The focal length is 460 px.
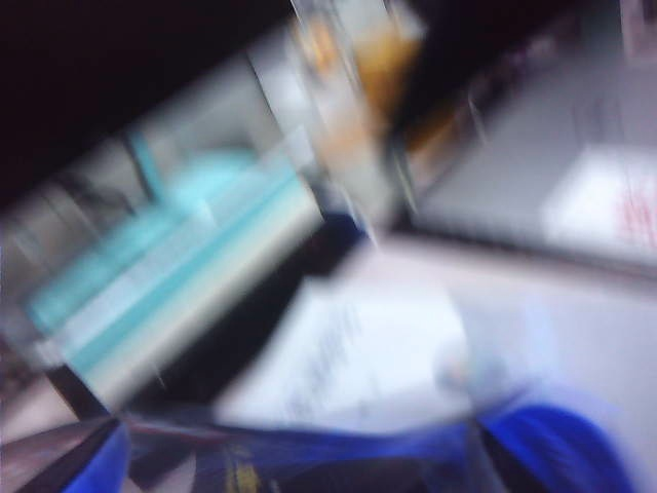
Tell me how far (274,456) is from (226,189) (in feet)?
0.920

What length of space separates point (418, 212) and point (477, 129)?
7.34 inches

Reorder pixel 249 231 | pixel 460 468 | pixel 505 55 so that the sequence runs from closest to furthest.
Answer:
1. pixel 505 55
2. pixel 460 468
3. pixel 249 231

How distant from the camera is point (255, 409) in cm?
33.9

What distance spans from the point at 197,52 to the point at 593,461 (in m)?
0.437

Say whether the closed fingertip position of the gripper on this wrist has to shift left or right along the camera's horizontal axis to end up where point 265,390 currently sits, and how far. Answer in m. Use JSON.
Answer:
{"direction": "left", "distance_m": 0.045}

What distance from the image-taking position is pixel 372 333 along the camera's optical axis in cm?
35.5

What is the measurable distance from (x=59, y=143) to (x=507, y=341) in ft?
1.208

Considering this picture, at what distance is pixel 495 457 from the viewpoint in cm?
8.4

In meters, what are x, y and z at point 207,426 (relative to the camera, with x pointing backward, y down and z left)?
(-0.350, 0.134, 0.097)

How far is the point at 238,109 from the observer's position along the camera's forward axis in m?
0.658

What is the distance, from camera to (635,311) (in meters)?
0.303

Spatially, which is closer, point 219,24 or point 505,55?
point 505,55

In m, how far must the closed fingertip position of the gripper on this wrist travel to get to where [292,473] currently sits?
0.215

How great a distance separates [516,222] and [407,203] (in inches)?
5.56

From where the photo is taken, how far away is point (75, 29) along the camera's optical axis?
364mm

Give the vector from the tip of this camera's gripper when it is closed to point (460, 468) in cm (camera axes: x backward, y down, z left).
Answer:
(-15.4, 7.9, -7.5)

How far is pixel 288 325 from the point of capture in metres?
0.412

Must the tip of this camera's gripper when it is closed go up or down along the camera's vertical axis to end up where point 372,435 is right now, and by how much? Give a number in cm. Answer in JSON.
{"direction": "down", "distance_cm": 7.7}

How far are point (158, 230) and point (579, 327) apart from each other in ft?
1.246

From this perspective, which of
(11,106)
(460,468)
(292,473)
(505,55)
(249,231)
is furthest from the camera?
(249,231)

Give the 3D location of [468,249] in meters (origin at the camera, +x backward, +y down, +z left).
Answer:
(-0.406, 0.001, -0.114)

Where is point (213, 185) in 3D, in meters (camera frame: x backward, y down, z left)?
(-0.511, -0.068, 0.136)

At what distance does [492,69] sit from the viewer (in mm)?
146

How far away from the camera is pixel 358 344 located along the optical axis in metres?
0.352

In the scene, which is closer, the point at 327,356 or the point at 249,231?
the point at 327,356
